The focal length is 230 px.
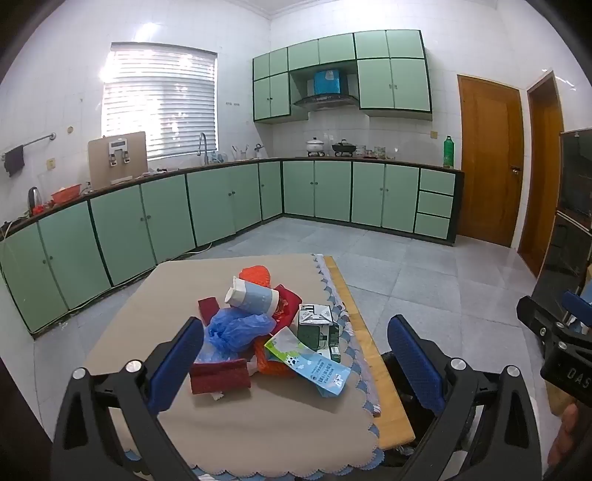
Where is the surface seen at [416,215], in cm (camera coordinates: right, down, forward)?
(122.7, -36.3, 205.4)

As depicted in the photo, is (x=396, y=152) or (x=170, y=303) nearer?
(x=170, y=303)

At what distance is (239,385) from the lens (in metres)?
0.263

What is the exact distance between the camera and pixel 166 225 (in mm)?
1656

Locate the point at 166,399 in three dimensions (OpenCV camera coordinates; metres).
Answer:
(-0.050, 0.057, 0.062)

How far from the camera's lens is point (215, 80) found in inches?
82.54

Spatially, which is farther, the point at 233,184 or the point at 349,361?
the point at 233,184

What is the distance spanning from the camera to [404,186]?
2027mm

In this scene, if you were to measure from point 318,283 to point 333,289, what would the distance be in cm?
4.4

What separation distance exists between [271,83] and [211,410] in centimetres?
331.8

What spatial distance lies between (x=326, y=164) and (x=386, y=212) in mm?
851

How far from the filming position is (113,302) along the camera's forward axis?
3.979 ft

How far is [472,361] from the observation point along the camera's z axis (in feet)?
2.394

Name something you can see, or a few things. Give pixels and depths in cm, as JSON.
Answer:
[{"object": "flattened light blue pouch", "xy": [314, 366], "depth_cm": 28.1}, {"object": "paper cup", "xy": [251, 297], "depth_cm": 32.0}, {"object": "green-and-white carton", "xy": [316, 325], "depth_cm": 35.6}, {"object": "crumpled blue plastic bag", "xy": [238, 329], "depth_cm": 29.5}, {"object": "dark red box", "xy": [219, 377], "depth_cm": 26.0}, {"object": "low table", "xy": [259, 418], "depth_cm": 23.7}]

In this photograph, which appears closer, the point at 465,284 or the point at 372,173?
the point at 465,284

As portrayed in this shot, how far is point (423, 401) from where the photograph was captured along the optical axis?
65 mm

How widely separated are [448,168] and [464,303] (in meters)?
1.335

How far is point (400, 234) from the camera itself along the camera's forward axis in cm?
224.0
